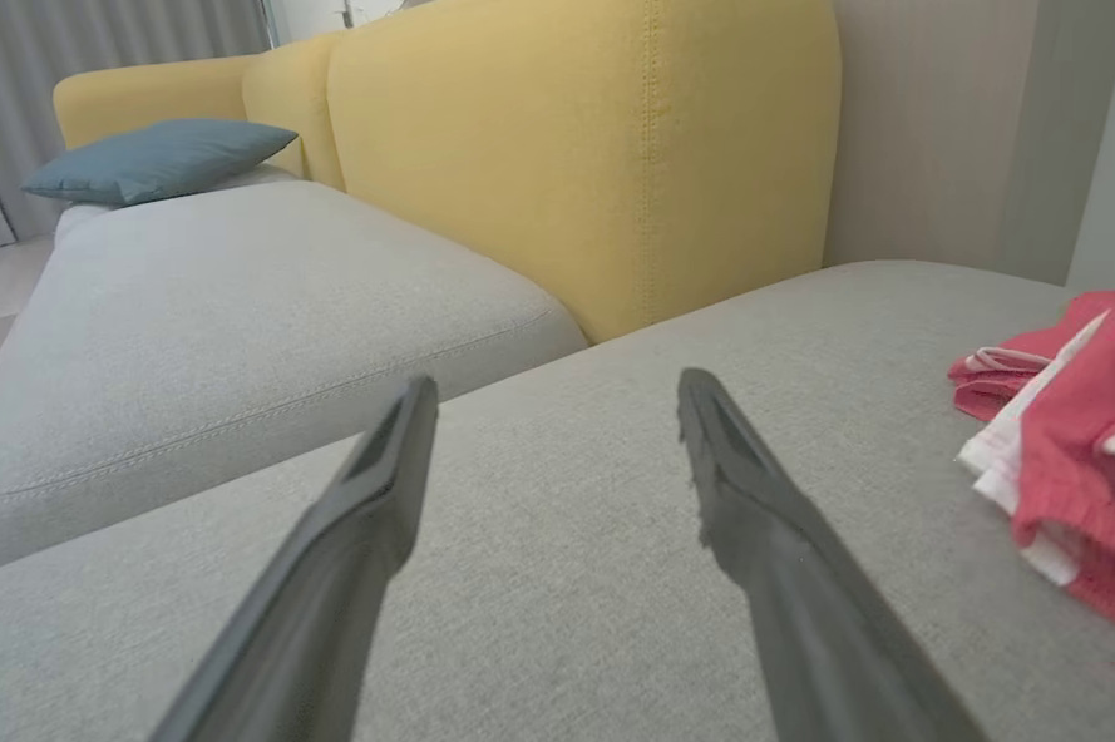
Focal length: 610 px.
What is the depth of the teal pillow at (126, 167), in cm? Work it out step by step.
Real size ≈ 66.2 cm
Edges: (23, 188), (294, 134)
Apparent size = √((294 - 23)² + (188 - 134)²) = 276 px
Distance from the camera = focal length · real size / apparent size = 610 · 66.2 / 276 = 146.3 cm
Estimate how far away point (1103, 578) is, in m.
0.22
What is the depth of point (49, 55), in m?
2.71
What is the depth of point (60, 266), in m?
0.91
